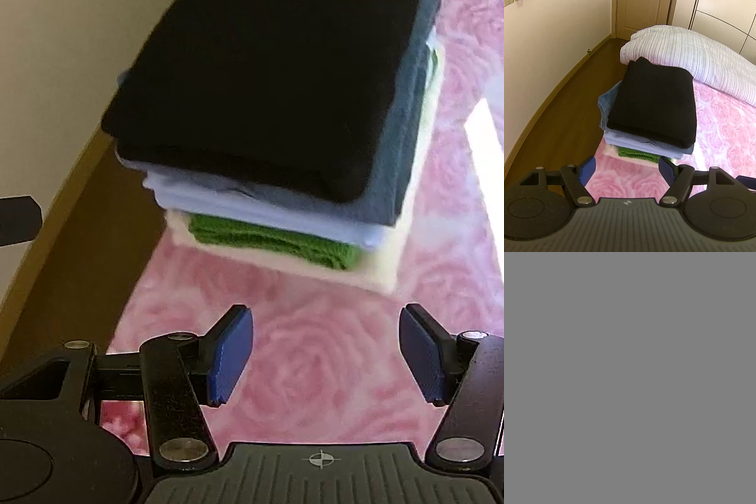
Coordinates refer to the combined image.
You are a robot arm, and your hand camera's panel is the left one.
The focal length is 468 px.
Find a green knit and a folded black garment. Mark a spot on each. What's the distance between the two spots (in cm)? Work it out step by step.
Green knit: pixel (272, 243), depth: about 40.3 cm
Folded black garment: pixel (272, 61), depth: about 31.7 cm
Offset across the image: about 13.5 cm
Depth offset = 40.3 - 31.7 = 8.6 cm
Distance = sqrt(offset across the image^2 + depth offset^2) = sqrt(13.5^2 + 8.6^2) = 16.0 cm
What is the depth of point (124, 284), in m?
1.11
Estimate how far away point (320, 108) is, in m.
0.30
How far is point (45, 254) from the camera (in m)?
1.16
